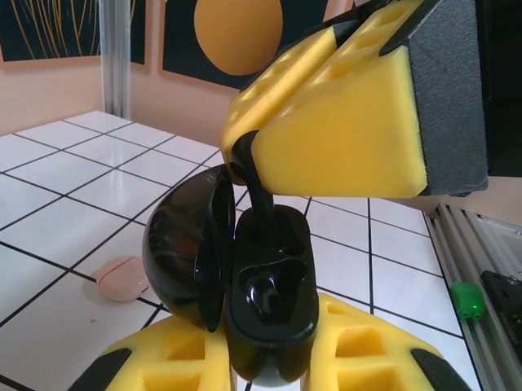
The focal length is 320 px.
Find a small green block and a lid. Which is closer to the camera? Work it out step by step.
Small green block: at (466, 295), depth ≈ 38.8 cm
Lid: at (189, 231), depth ≈ 6.5 cm
Comparison: 6.5 < 38.8
Closer to the camera: lid
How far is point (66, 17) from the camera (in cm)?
56.7
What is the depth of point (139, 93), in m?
0.72
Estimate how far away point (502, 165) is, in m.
0.10
